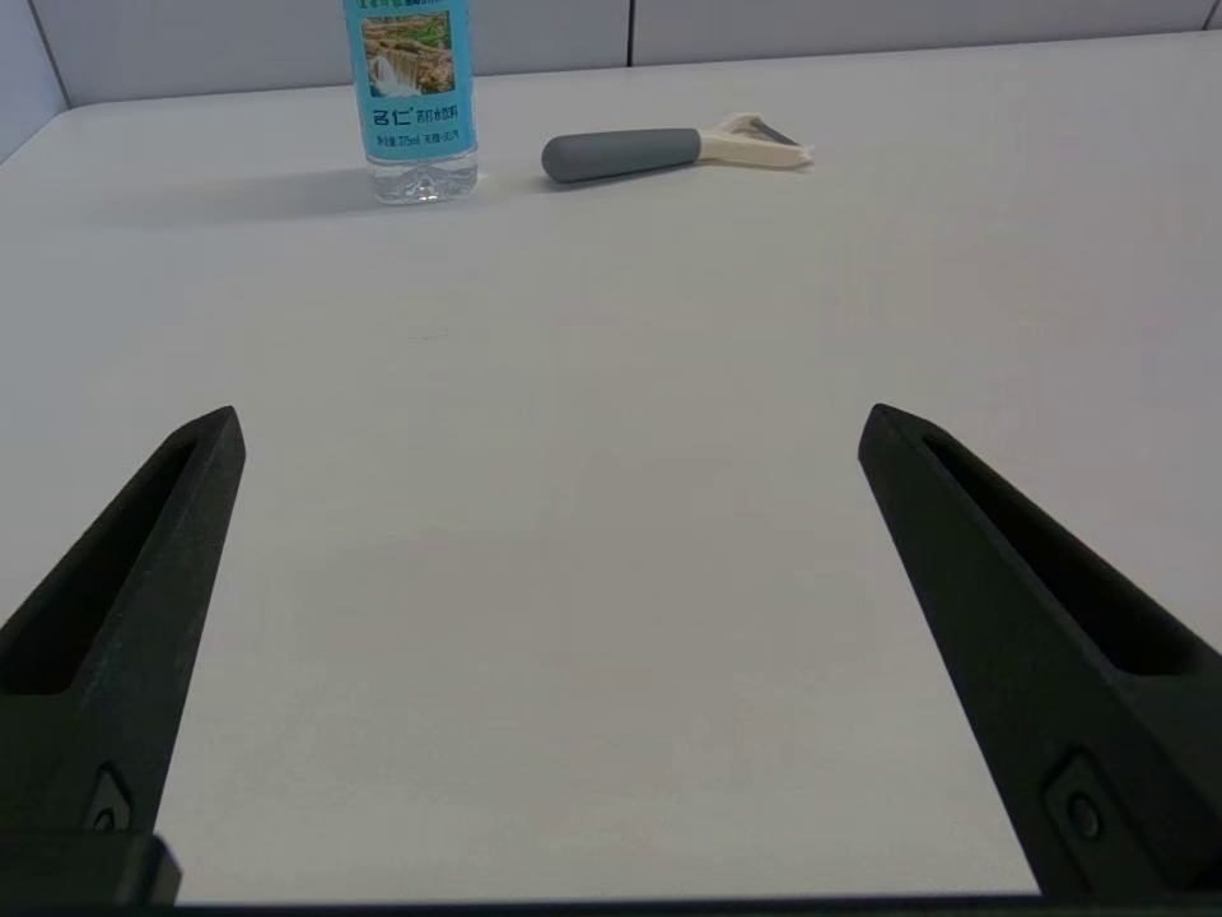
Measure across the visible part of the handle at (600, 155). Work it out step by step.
Real size ≈ 8.7 cm
Opposite edges: (542, 161), (700, 146)
Apparent size = √((700 − 542)² + (161 − 146)²) = 159 px
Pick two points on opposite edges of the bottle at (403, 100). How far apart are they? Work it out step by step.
Real size ≈ 5.5 cm
Opposite edges: (358, 103), (471, 96)
Apparent size = √((471 − 358)² + (103 − 96)²) = 113 px
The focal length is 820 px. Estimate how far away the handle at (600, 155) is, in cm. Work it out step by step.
Distance = focal length × real size / apparent size = 820 × 8.7 / 159 = 44.9 cm
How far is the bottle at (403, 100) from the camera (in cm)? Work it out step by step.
Distance = focal length × real size / apparent size = 820 × 5.5 / 113 = 39.9 cm
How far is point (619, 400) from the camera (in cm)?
29.2
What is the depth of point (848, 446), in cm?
26.6
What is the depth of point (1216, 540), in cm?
22.8
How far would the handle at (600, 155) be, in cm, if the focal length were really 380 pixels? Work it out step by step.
Distance = focal length × real size / apparent size = 380 × 8.7 / 159 = 20.8 cm
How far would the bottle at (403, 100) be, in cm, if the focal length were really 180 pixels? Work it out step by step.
Distance = focal length × real size / apparent size = 180 × 5.5 / 113 = 8.8 cm
